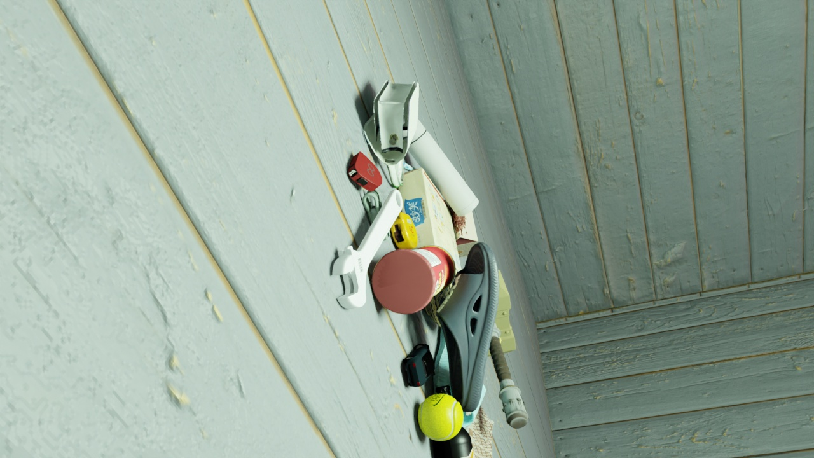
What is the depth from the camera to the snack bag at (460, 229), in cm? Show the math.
Edges: (449, 204), (462, 262)
Real size across the line of sight ≈ 13.0 cm
Size in pixels = √((462 − 449)² + (262 − 204)²) = 59 px
Focal length ≈ 580 px
Distance from the camera = focal length × real size ÷ size in pixels = 580 × 13.0 ÷ 59 = 127.8 cm
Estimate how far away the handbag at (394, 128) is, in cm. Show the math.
Edges: (418, 84), (389, 182)
Real size across the line of sight ≈ 17.2 cm
Size in pixels = √((418 − 389)² + (182 − 84)²) = 102 px
Distance from the camera = focal length × real size ÷ size in pixels = 580 × 17.2 ÷ 102 = 97.8 cm
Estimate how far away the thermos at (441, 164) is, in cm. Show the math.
Edges: (414, 135), (472, 211)
Real size across the line of sight ≈ 18.9 cm
Size in pixels = √((472 − 414)² + (211 − 135)²) = 96 px
Distance from the camera = focal length × real size ÷ size in pixels = 580 × 18.9 ÷ 96 = 114.2 cm
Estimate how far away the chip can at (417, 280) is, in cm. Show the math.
Edges: (371, 277), (453, 277)
Real size across the line of sight ≈ 12.2 cm
Size in pixels = 453 − 371 = 82 px
Distance from the camera = focal length × real size ÷ size in pixels = 580 × 12.2 ÷ 82 = 86.3 cm
